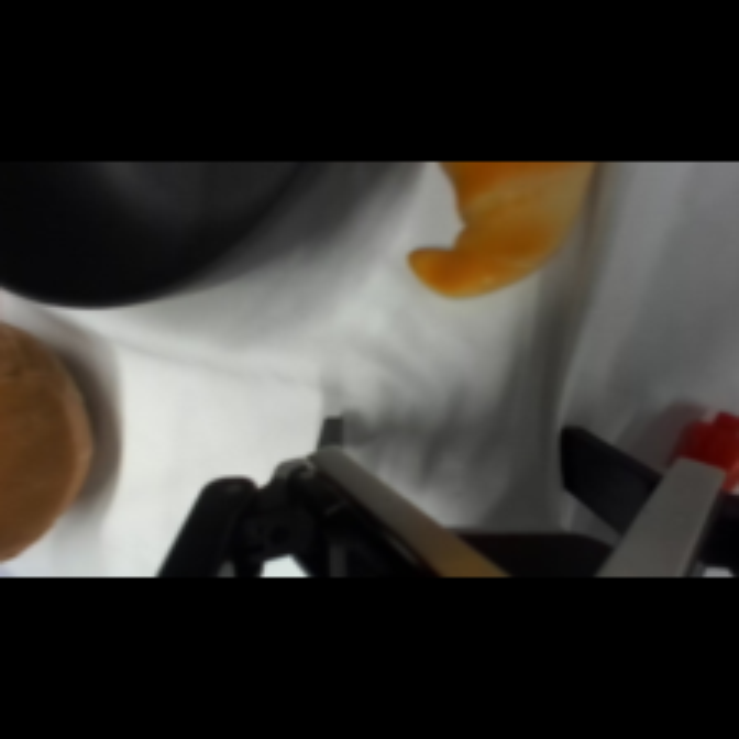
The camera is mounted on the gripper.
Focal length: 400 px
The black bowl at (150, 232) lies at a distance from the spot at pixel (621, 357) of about 19.1 cm.
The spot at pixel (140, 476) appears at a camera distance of 19.8 cm.
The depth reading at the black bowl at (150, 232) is 16.8 cm.
